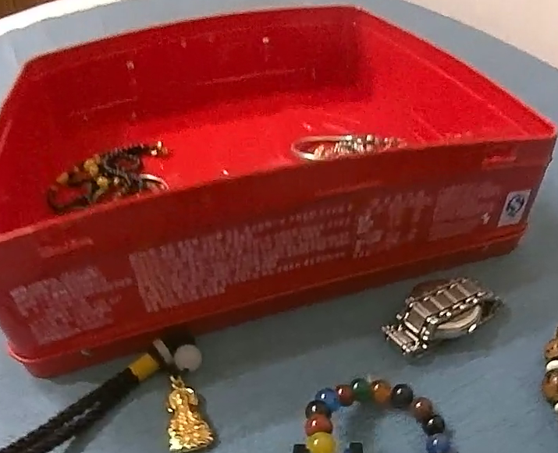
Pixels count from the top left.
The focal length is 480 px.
[request] Is the gap between the camera and point (538, 260) smaller than 270 millimetres?
[reply] yes
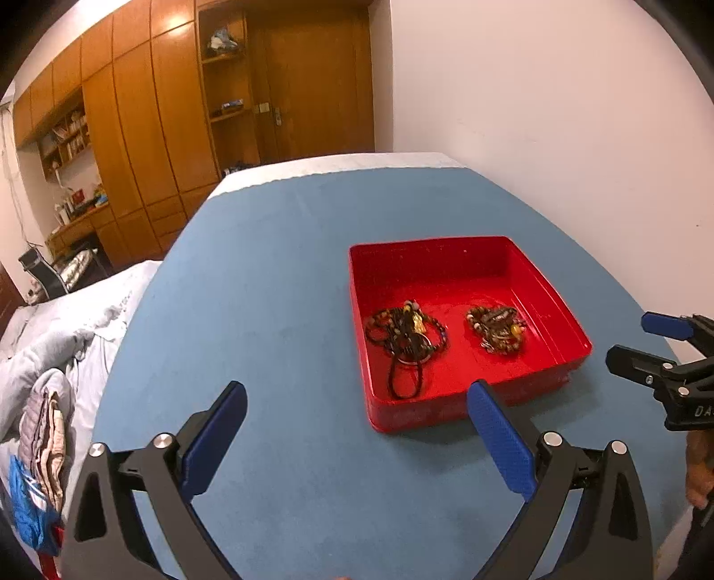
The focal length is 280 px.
[request] Is the gap between the camera and point (391, 97) smaller than 2400 millimetres?
[reply] yes
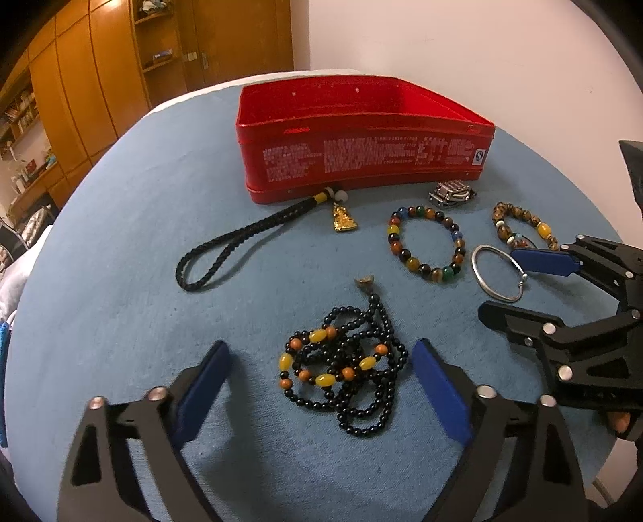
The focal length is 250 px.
[request] Is the gap between the camera and point (369, 390) smaller than 66 millimetres?
[reply] no
